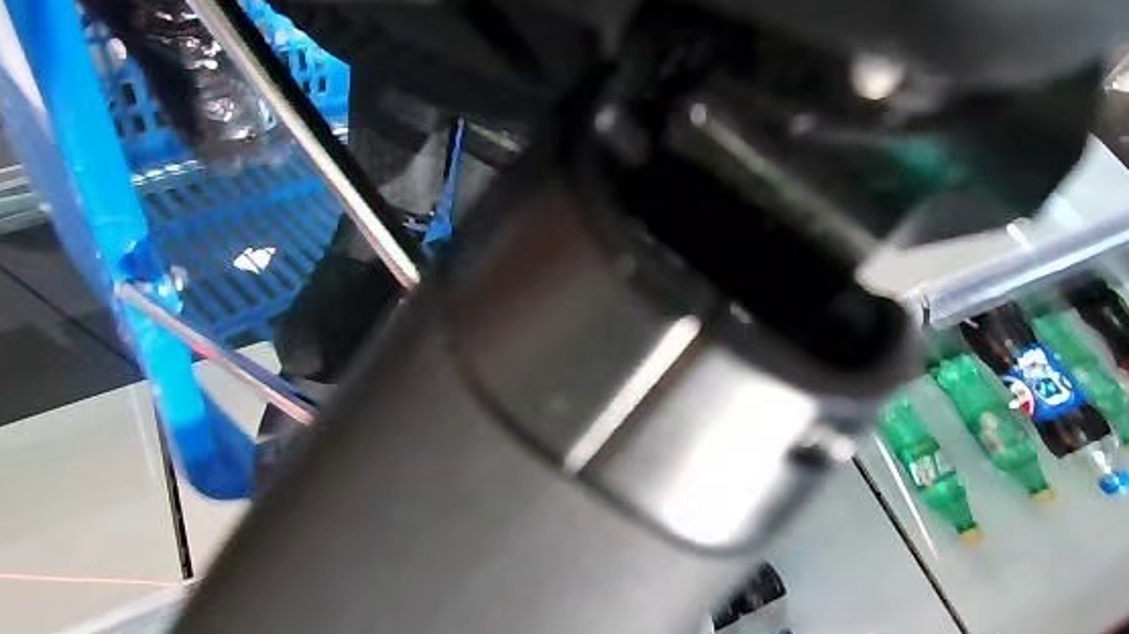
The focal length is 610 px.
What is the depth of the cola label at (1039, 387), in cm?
59.4
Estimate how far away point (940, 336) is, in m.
0.72
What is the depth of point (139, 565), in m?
0.65
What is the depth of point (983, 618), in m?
0.75
